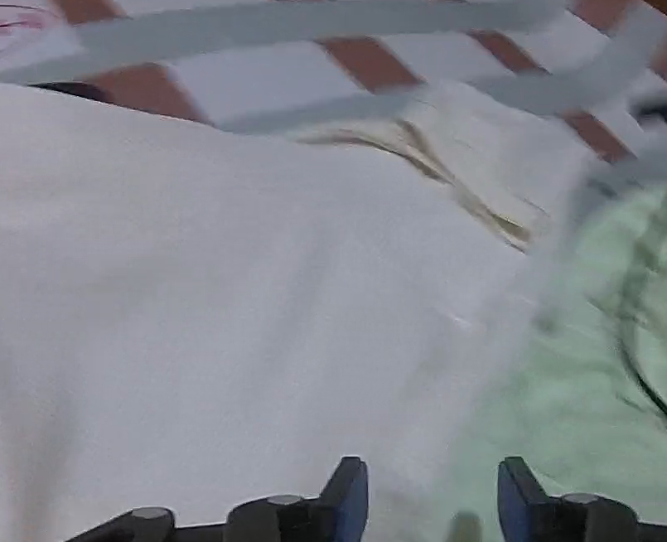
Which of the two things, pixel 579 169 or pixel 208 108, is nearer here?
pixel 208 108

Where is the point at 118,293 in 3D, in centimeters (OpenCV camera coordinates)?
(-10.0, 0.9, 27.7)

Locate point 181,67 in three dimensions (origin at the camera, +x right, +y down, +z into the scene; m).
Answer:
(-0.109, -0.143, 0.412)

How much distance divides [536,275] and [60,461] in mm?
297

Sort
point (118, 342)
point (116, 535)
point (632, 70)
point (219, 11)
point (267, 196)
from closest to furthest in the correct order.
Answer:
1. point (116, 535)
2. point (118, 342)
3. point (267, 196)
4. point (219, 11)
5. point (632, 70)

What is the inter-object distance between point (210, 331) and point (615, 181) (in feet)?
1.254

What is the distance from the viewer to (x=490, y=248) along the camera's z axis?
0.387 metres

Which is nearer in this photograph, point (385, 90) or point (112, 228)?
point (112, 228)

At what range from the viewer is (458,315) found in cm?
34.0

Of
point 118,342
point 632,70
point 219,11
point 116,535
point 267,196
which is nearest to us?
point 116,535

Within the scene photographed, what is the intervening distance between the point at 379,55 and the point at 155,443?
0.391 meters

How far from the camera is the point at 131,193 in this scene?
0.316m

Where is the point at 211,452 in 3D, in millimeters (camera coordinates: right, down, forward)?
(-51, 73, 244)

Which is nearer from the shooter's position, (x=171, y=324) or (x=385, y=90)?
(x=171, y=324)

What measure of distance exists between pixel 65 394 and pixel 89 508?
0.049m

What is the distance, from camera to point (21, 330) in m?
0.246

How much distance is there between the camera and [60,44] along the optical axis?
0.388 meters

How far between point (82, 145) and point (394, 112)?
0.783ft

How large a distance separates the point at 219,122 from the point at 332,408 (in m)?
0.206

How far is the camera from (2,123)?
0.311 metres

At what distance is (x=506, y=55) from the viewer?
60.5 cm

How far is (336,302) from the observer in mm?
317

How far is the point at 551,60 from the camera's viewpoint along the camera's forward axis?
0.639 metres
